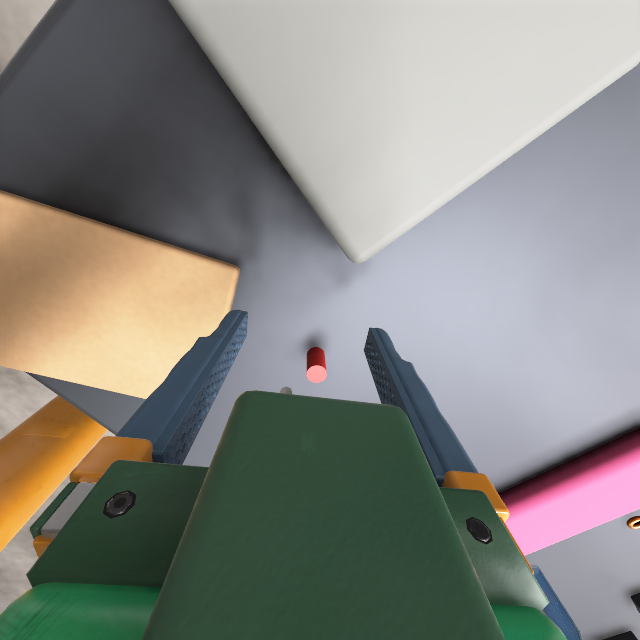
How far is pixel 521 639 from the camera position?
1.56 inches

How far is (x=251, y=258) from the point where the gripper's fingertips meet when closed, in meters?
0.081

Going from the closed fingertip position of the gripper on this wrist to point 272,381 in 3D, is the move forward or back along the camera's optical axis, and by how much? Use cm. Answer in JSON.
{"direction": "forward", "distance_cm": 8.4}

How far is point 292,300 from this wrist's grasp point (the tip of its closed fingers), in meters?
0.061

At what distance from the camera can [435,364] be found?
0.830 ft

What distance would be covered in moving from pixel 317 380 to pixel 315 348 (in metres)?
0.031

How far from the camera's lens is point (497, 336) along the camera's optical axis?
0.801ft

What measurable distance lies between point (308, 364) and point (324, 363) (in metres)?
0.013

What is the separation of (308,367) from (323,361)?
14mm

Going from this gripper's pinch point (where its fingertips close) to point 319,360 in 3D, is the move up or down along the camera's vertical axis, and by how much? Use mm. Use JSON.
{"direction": "down", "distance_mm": 25}

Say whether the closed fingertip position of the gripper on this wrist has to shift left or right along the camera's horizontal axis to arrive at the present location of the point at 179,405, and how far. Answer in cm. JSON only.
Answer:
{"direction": "left", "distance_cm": 3.7}

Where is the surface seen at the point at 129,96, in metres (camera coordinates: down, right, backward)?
(-0.137, -0.116, -0.168)

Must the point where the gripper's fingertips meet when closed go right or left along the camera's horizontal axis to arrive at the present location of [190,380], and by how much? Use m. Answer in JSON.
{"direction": "left", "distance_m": 0.038}

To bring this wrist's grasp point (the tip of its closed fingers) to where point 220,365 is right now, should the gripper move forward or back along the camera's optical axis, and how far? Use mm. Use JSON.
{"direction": "back", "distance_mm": 55}

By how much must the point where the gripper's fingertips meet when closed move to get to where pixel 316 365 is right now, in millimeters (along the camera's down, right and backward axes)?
(28, 5, -45)

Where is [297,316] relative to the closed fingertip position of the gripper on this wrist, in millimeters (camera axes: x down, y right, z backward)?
(-10, -11, -60)

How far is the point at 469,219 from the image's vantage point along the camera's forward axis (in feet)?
0.670

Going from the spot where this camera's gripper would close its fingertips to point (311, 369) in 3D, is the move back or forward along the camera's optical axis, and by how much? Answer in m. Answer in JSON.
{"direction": "forward", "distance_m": 0.046}

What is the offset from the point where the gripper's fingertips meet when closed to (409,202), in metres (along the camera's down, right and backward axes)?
(-0.074, 0.058, 0.012)

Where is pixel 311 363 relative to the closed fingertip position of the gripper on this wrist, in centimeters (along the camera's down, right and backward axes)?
(2.7, 0.1, -4.9)
